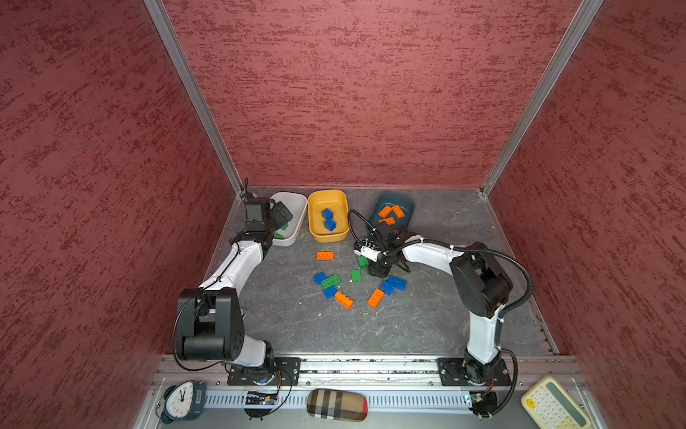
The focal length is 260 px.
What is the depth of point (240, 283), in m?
0.522
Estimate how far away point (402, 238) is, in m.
0.723
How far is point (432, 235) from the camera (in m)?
1.100
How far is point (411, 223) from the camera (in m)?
1.053
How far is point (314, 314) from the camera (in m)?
0.865
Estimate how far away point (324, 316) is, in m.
0.859
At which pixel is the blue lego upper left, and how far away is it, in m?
(327, 213), 1.117 m
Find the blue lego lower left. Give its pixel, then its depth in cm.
(329, 292), 90.8 cm
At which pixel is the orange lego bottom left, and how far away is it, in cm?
(344, 300), 87.0 cm
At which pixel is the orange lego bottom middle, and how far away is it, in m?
(373, 301), 0.888 m
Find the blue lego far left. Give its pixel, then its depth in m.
(321, 276), 0.947 m
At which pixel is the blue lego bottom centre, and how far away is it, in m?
(330, 225), 1.072 m
